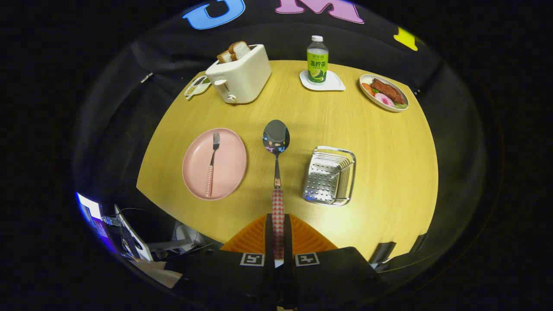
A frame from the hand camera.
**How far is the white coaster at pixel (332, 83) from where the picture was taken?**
382 mm

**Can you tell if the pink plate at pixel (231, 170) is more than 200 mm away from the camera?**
yes

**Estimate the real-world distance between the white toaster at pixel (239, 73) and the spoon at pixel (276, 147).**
263 mm

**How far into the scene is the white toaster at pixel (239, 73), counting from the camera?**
282 mm

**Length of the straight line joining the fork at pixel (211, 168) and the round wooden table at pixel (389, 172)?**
455 mm

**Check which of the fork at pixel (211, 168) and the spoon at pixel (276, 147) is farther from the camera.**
the fork

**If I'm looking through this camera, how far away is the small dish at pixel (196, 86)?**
504 mm

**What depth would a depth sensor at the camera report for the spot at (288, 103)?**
384 mm

